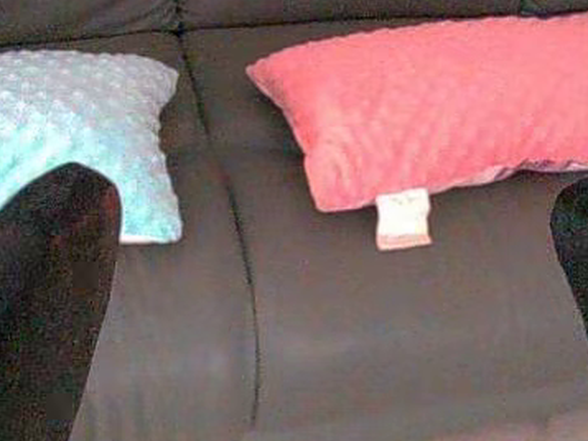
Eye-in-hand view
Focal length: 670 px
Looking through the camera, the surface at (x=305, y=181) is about 0.62 metres away.
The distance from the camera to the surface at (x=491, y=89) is 0.61 metres.
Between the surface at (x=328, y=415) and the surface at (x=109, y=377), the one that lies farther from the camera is the surface at (x=328, y=415).
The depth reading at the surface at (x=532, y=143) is 0.60 metres.
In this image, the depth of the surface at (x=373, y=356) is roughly 0.56 metres.
